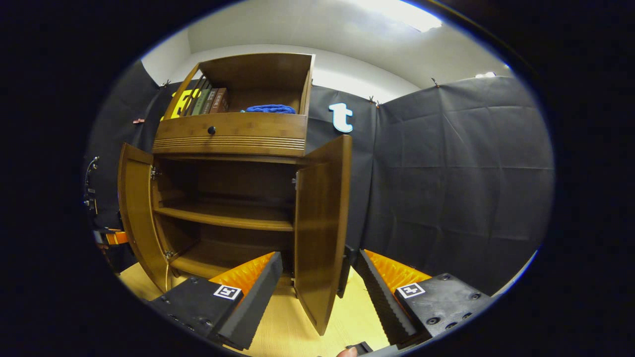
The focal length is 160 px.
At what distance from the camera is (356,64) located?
1317 millimetres

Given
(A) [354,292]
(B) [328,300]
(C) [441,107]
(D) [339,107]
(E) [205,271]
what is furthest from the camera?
(D) [339,107]

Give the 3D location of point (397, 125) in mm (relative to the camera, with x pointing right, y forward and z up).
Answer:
(593, 1035, 485)

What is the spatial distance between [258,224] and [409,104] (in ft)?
4.228

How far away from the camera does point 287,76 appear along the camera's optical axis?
2.192 ft

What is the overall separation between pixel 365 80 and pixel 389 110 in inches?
22.84

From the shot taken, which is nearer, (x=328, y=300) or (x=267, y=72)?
(x=328, y=300)

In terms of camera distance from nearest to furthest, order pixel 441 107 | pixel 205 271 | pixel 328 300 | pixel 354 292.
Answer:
pixel 328 300, pixel 205 271, pixel 354 292, pixel 441 107

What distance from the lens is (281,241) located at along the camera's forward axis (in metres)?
0.809

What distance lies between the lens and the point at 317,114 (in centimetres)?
105.2

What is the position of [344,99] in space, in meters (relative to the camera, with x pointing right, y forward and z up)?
(0.210, 1.145, 0.776)

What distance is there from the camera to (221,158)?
40.1 centimetres

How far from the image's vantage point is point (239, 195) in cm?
75.0

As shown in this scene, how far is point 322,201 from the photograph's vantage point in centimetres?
24.4

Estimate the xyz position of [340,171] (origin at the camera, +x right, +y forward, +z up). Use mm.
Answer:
(27, 192, 15)

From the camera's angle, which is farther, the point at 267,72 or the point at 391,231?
the point at 391,231

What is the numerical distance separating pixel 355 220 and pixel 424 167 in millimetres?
669

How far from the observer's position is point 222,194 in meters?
0.720

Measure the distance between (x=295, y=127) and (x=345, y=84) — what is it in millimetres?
1172

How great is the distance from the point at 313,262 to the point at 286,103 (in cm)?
92.0

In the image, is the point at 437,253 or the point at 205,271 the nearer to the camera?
the point at 205,271

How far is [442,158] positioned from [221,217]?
1.103m

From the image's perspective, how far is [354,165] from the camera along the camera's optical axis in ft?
3.772
